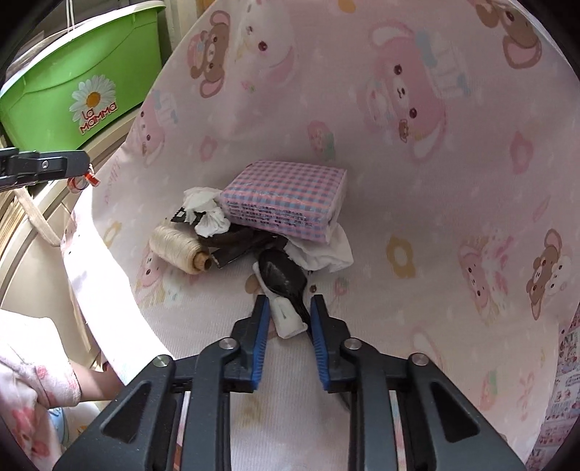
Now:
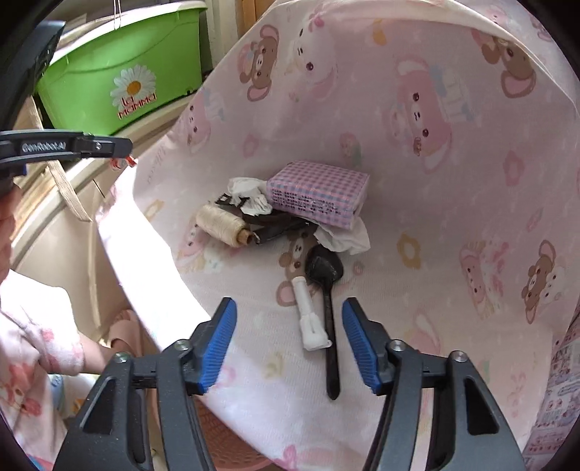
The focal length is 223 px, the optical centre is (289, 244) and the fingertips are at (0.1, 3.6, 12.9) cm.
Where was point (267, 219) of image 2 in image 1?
[224, 239]
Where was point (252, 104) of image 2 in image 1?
[206, 100]
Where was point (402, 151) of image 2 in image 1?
[385, 138]
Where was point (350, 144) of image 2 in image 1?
[320, 134]
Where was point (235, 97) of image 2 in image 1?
[187, 95]
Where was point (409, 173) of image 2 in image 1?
[395, 163]
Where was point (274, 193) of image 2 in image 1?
[231, 206]
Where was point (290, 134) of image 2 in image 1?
[250, 129]
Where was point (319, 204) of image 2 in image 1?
[284, 216]
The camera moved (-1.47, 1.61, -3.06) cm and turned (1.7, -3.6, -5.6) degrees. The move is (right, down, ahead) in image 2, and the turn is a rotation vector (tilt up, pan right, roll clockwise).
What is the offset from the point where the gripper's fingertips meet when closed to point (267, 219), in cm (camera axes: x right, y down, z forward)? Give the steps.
Match in image 1: (224, 239)
Lens distortion: small
With the camera's turn undone = (224, 239) rotated by (-1.7, 3.6, 5.6) degrees = (239, 240)
Shift in x = 239 - 267 = -28 px
Pixels from centre = 239 - 289 = -50 px
Depth = (focal length * move right - pixels from centre * move ahead) / shift = (223 * (-1.47) - (-50) * (-3.06)) / (-28) = (-327.81 - 153) / (-28) = -480.81 / (-28) = 17.2 cm
Right of the camera = (x - centre x) * depth / focal length = (267 - 289) * 17.2 / 223 = -1.7 cm
Down from the camera = (y - centre y) * depth / focal length = (219 - 244) * 17.2 / 223 = -1.9 cm
Offset = (right, down, depth) - fingertips = (-1.7, -1.9, 17.2) - (0.1, 3.6, 12.9) = (-1.8, -5.5, 4.3) cm
Is that point where the fingertips would close? no
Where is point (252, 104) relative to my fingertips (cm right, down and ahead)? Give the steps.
Match in image 1: (206, 100)
Lens distortion: too large to triangulate
Estimated depth ~ 21.5 cm
Right of the camera ~ -4.2 cm
Down from the camera ~ -16.0 cm
Offset = (right, down, depth) - fingertips = (-4.2, -16.0, 21.5) - (0.1, 3.6, 12.9) = (-4.3, -19.6, 8.6) cm
Is that point where the fingertips would close? no
